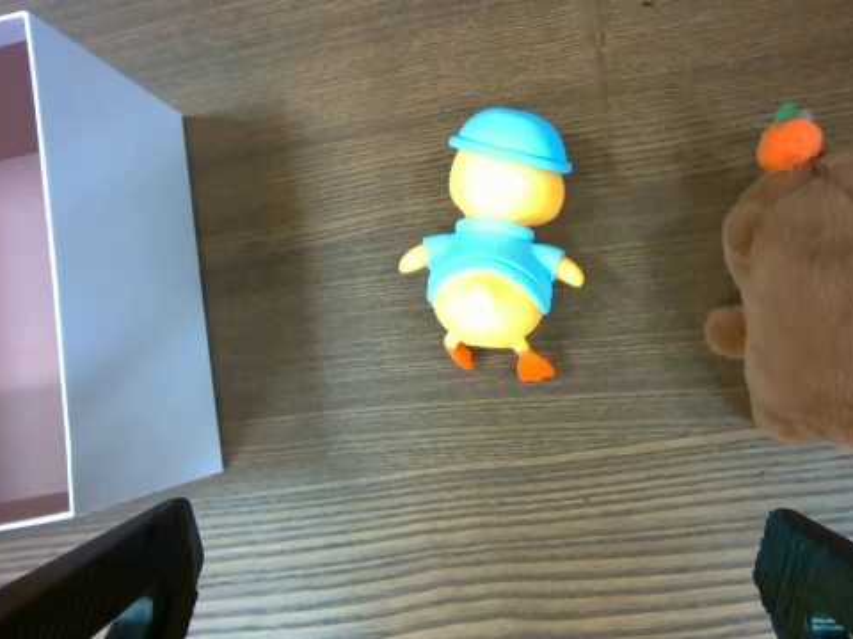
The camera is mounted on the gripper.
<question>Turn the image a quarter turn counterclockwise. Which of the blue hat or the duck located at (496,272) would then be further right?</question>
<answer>The duck.</answer>
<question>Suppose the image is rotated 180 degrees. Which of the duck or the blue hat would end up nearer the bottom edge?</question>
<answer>The blue hat.</answer>
